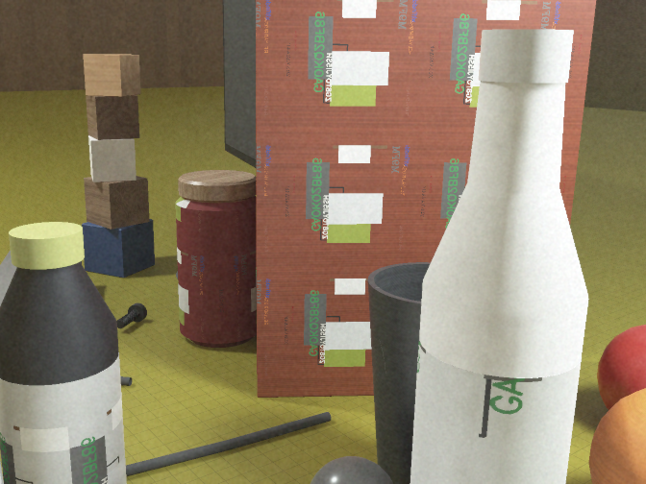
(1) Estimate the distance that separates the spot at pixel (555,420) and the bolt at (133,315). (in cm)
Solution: In the real scene, the spot at pixel (555,420) and the bolt at (133,315) are separated by 40.3 cm, point to point.
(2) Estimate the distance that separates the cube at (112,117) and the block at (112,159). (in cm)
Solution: In the real scene, the cube at (112,117) and the block at (112,159) are separated by 4.1 cm, point to point.
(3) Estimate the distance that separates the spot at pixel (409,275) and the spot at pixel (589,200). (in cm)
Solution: In the real scene, the spot at pixel (409,275) and the spot at pixel (589,200) are separated by 84.4 cm, point to point.
